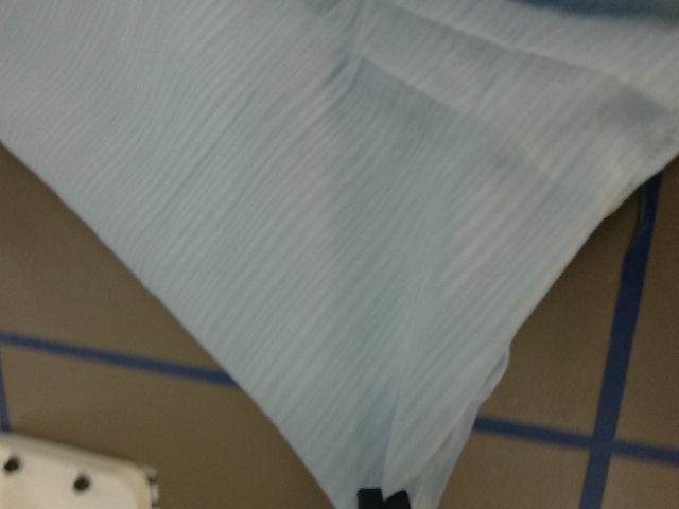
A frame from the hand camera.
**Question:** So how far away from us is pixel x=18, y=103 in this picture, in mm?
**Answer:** 284 mm, roughly.

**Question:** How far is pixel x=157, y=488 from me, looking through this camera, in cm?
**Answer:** It's about 32.2 cm away.

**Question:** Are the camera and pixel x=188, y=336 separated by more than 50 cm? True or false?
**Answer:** False.

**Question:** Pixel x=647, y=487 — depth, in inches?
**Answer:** Around 9.4 in.

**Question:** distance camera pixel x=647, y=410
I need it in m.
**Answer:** Somewhere near 0.232 m.

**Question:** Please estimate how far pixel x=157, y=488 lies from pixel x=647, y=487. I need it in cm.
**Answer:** Straight line: 28.6 cm.

